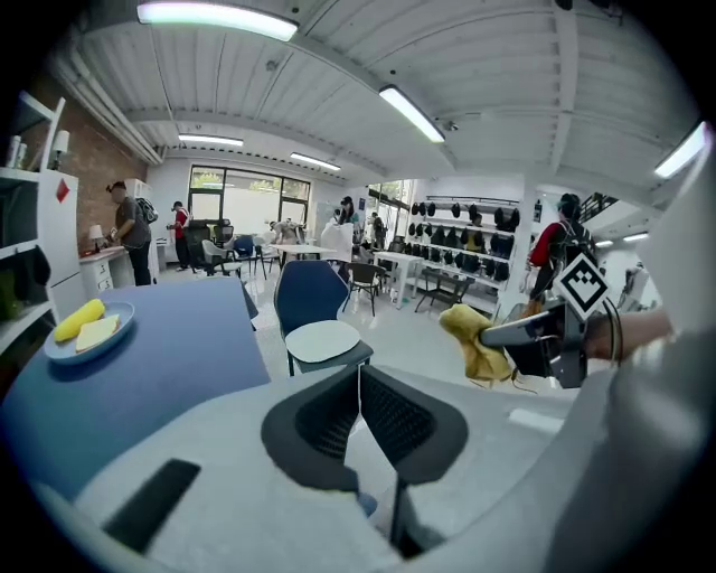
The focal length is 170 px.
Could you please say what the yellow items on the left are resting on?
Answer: A blue plate
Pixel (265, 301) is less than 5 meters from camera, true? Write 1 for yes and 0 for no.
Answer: 1
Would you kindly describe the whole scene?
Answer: This is a wide fisheye view of a bright room with white ceiling panels, strip lights and several people standing around. Dark gripper jaws are in the foreground, and another gripper on the right is holding something yellowish. There are also tables, chairs, a plate of yellow items, and shelves lined with dark objects.
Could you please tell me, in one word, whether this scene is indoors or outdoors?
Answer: Indoors
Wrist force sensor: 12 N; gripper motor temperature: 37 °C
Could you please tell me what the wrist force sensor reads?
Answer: 12 N
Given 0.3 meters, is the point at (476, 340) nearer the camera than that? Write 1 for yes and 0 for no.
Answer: 1
